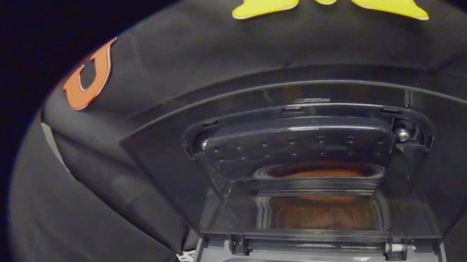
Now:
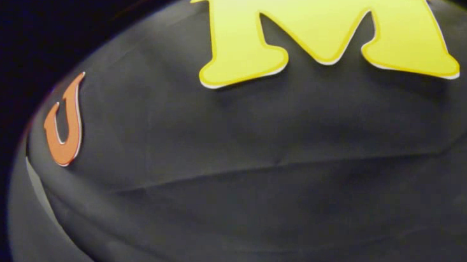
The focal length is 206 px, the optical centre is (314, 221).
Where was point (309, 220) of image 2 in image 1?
hidden
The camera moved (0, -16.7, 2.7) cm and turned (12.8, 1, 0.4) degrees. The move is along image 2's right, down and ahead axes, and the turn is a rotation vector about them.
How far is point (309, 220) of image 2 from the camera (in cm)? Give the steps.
Same point in image 1: hidden, so can't triangulate
Estimated depth ≈ 46.0 cm
